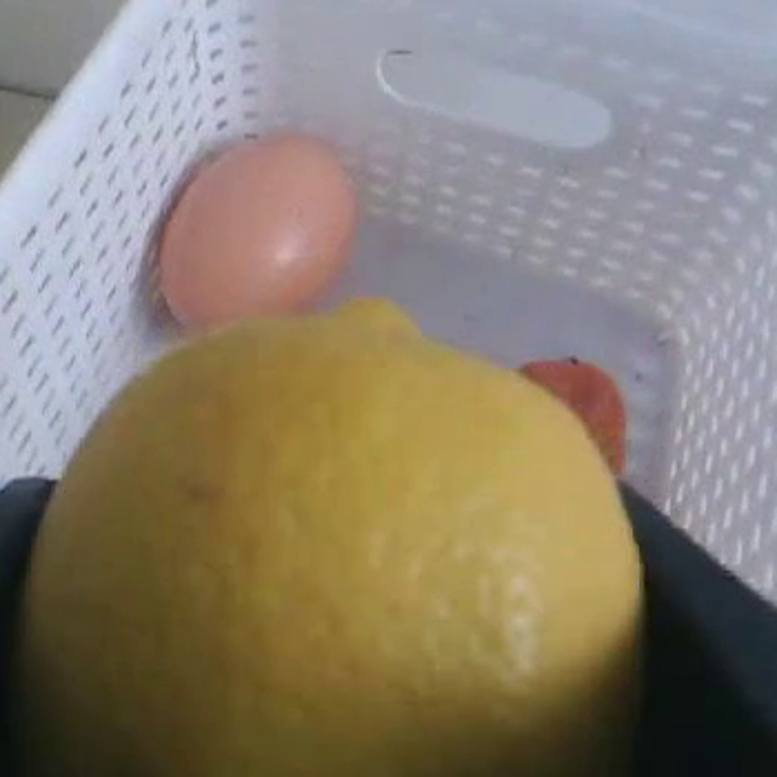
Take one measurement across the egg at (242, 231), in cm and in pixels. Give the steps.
Physical span ≈ 5.2 cm
Opposite edges: (155, 250), (357, 208)
Apparent span = sqrt((357 - 155)^2 + (250 - 208)^2) = 206 px
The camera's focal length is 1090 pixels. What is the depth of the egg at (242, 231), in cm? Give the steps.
Distance from the camera = focal length * physical span / apparent span = 1090 * 5.2 / 206 = 27.5 cm
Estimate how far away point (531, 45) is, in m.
0.234
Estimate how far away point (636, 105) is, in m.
0.236
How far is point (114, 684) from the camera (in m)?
0.082
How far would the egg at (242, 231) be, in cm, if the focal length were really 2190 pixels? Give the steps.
Distance from the camera = focal length * physical span / apparent span = 2190 * 5.2 / 206 = 55.3 cm
